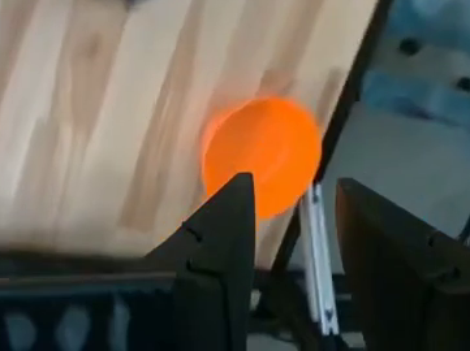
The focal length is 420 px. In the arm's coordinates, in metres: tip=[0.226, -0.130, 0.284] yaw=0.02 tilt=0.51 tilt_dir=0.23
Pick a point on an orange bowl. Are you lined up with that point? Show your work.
Orange bowl: pixel (261, 141)
Spot straight below the gripper: (115, 72)
Gap right in the image ≈ 0.132 m
Gap up in the image ≈ -0.079 m
Image right, in the arm's axes = (cos(yaw), sin(yaw)) = (cos(0.02), sin(0.02)) = (1.000, 0.020)
Image up, in the arm's axes = (-sin(yaw), cos(yaw)) = (-0.020, 1.000)
Move = gap right × image right + gap up × image up = 0.132 × (1.000, 0.020) + (-0.079) × (-0.020, 1.000) = (0.134, -0.076) m
Goal = tip + move = (0.226, -0.130) + (0.134, -0.076) = (0.360, -0.206) m
Distance to move = √(0.134² + (-0.076)²) = 0.154 m
Lined up (within 0.02 m)? 0.154 ≥ 0.02, so no
